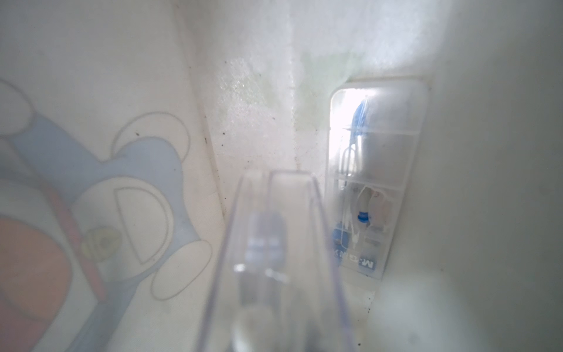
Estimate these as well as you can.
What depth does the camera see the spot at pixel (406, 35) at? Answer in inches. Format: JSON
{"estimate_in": 2.9}
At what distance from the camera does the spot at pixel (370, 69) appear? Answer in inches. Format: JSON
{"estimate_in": 3.3}
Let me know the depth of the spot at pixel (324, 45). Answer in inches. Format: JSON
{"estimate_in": 3.4}
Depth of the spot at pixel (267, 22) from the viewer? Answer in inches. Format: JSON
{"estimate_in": 3.6}
